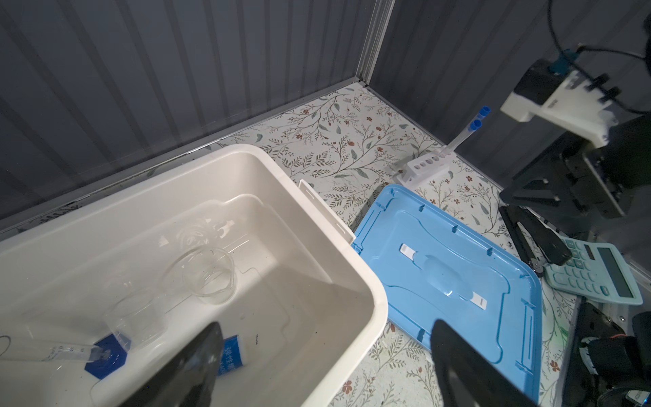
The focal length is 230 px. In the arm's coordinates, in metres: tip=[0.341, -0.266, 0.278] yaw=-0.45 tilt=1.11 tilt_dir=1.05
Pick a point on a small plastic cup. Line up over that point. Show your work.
Small plastic cup: at (134, 318)
Where the gripper would land: (293, 369)
Error right in the image ≈ -0.211 m
Error up in the image ≈ 0.051 m
Image right, in the arm's axes = (cos(yaw), sin(yaw)) = (cos(-0.45), sin(-0.45)) = (0.900, -0.435)
Image up, in the arm's axes = (-sin(yaw), cos(yaw)) = (0.435, 0.900)
Move = error right × image right + error up × image up = -0.211 × (0.900, -0.435) + 0.051 × (0.435, 0.900) = (-0.168, 0.138) m
Goal = tip + move = (0.341, -0.266) + (-0.168, 0.138) = (0.173, -0.128) m
Length of the move = √((-0.168)² + 0.138²) = 0.217 m
Lined up before the move (within 0.02 m)? 0.217 ≥ 0.02, so no
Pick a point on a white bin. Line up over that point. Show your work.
White bin: at (308, 303)
Where the gripper would land: (293, 369)
Error right in the image ≈ 0.016 m
Error up in the image ≈ 0.078 m
Image right, in the arm's axes = (cos(yaw), sin(yaw)) = (cos(-0.45), sin(-0.45)) = (0.900, -0.435)
Image up, in the arm's axes = (-sin(yaw), cos(yaw)) = (0.435, 0.900)
Move = error right × image right + error up × image up = 0.016 × (0.900, -0.435) + 0.078 × (0.435, 0.900) = (0.048, 0.063) m
Goal = tip + move = (0.341, -0.266) + (0.048, 0.063) = (0.389, -0.203) m
Length of the move = √(0.048² + 0.063²) = 0.079 m
Lined up before the move (within 0.02 m)? 0.079 ≥ 0.02, so no
